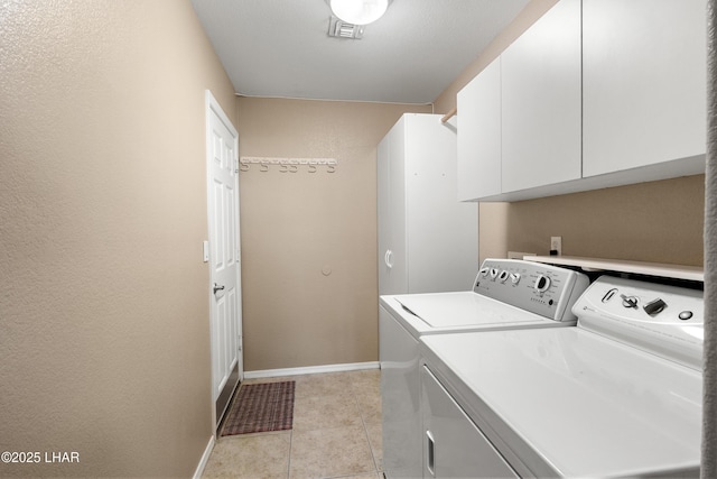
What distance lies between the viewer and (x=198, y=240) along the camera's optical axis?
6.06ft

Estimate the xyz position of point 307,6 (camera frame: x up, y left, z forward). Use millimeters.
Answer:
(1249, 273, 1804)

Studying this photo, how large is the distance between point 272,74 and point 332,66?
475mm

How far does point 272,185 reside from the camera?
2.97 meters

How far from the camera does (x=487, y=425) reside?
0.69 meters

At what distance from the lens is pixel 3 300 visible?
682mm

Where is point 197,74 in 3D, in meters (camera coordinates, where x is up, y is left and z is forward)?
(0.92, 0.90, 1.87)

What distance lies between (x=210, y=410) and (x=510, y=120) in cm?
222

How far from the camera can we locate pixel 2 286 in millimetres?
680

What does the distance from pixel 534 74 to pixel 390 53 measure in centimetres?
131

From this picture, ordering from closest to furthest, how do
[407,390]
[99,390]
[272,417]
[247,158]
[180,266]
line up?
[99,390]
[407,390]
[180,266]
[272,417]
[247,158]

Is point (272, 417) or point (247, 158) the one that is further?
point (247, 158)

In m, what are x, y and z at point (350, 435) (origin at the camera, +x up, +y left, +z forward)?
(-1.23, 0.05, 2.11)

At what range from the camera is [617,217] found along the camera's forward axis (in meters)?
1.32

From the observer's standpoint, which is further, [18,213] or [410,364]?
[410,364]

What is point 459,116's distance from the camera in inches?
70.9

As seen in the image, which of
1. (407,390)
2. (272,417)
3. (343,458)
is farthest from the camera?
(272,417)

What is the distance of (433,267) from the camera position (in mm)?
2270

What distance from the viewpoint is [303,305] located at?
9.98 ft

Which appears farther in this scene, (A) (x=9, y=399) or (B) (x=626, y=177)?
(B) (x=626, y=177)

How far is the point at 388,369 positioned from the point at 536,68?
134cm

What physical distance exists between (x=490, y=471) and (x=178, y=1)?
216 cm

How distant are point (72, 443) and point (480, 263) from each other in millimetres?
2181
